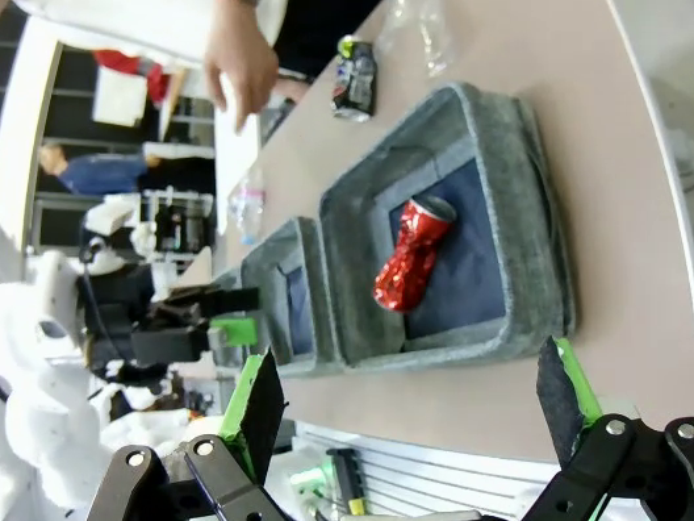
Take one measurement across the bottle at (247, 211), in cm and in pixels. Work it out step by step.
Actual size ≈ 16.0 cm
Edge pixels: (247, 174), (247, 244)
Size in pixels = 244 - 174 = 70 px
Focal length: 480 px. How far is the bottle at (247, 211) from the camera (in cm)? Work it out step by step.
Depth = focal length * actual size / size in pixels = 480 * 16.0 / 70 = 109.7 cm
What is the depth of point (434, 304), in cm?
52.2
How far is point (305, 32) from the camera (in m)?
0.845
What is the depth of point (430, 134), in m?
0.481
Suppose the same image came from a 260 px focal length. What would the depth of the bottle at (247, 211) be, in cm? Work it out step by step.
Depth = focal length * actual size / size in pixels = 260 * 16.0 / 70 = 59.4 cm
